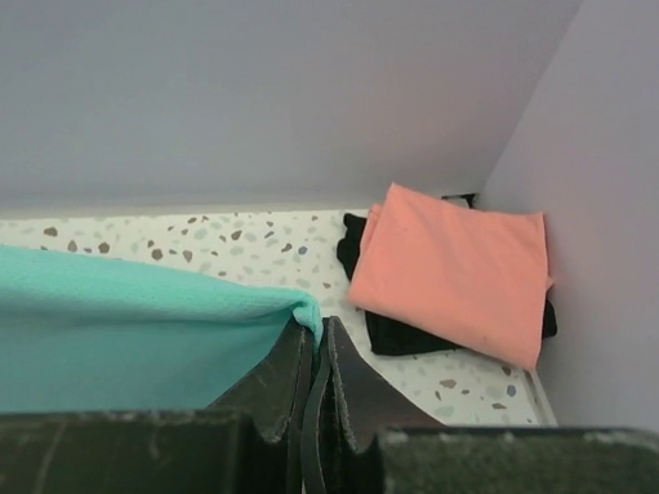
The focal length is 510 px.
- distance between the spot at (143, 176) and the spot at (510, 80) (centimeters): 51.3
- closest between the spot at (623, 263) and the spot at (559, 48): spot at (623, 263)
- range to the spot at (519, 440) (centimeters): 3.2
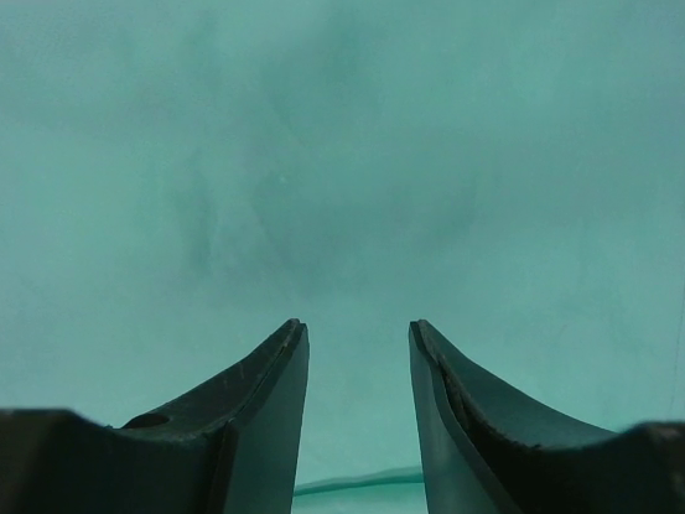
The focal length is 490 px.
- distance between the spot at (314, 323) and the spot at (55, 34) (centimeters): 13.8
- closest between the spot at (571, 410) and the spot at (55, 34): spot at (55, 34)
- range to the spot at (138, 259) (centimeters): 19.5
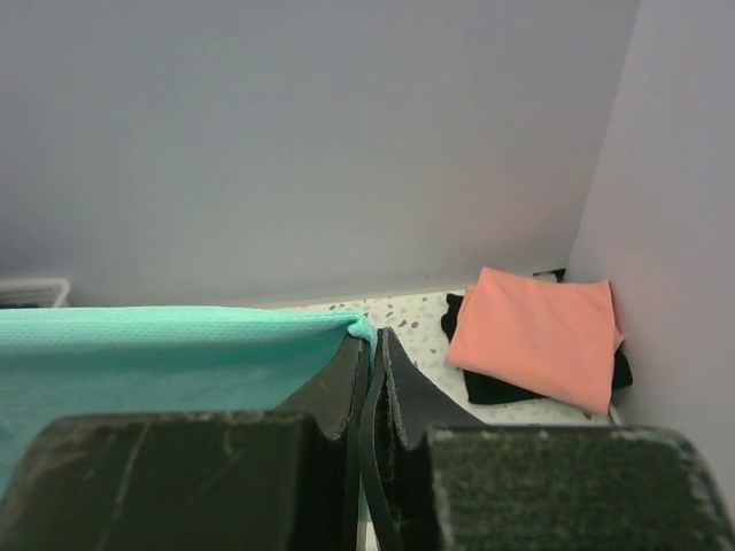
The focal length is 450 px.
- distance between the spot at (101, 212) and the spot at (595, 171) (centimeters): 82.2
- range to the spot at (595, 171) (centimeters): 73.5
